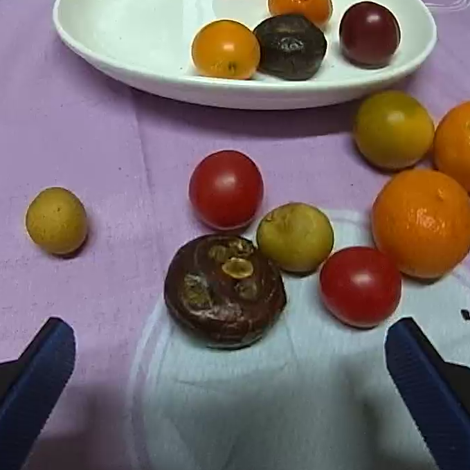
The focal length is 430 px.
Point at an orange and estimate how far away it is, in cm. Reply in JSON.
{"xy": [425, 221], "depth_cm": 14.4}
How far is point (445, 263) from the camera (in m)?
0.15
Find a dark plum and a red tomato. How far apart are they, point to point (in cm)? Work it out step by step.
Dark plum: at (369, 33), depth: about 22.3 cm
Red tomato: at (359, 284), depth: about 13.7 cm
Difference across the image: about 13.2 cm
Depth difference = 22.3 - 13.7 = 8.6 cm
Distance = sqrt(difference across the image^2 + depth difference^2) = sqrt(13.2^2 + 8.6^2) = 15.8 cm
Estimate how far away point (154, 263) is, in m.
0.16
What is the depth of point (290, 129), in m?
0.21
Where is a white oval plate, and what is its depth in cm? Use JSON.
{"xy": [118, 20], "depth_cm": 27.4}
